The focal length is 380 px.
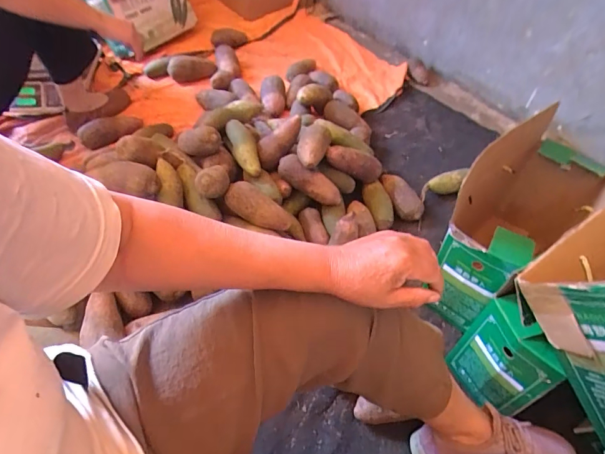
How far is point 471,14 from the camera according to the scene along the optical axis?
3.762ft

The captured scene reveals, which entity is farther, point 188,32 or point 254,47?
point 254,47

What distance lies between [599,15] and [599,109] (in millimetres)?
234

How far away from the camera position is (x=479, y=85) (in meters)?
1.270

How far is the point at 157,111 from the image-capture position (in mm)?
1146

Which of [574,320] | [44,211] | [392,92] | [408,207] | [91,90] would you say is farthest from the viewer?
[392,92]

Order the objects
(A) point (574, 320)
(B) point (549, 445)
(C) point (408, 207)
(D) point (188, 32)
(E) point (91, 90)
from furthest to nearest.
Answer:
(D) point (188, 32)
(E) point (91, 90)
(C) point (408, 207)
(B) point (549, 445)
(A) point (574, 320)

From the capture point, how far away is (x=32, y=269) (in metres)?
0.237

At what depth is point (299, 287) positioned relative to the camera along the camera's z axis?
37.2 cm

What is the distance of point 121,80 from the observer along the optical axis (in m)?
1.170

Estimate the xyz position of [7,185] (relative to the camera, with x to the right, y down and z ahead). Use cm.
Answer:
(-16.7, -2.3, 21.5)

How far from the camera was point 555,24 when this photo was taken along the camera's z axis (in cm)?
95.9

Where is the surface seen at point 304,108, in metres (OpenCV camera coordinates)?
(0.005, -0.344, 1.105)

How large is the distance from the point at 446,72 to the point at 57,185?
1368 mm

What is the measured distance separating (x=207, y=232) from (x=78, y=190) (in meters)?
0.110

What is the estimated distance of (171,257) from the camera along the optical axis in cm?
34.0

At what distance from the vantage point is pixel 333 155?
2.924 feet

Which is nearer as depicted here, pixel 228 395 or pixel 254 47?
pixel 228 395

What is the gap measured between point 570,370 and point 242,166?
2.270 ft

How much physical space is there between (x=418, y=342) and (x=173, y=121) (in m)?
0.962

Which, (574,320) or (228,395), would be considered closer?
(228,395)

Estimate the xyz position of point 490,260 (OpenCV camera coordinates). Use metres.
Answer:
(0.308, 0.055, 0.623)

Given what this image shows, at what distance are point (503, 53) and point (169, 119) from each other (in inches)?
40.62
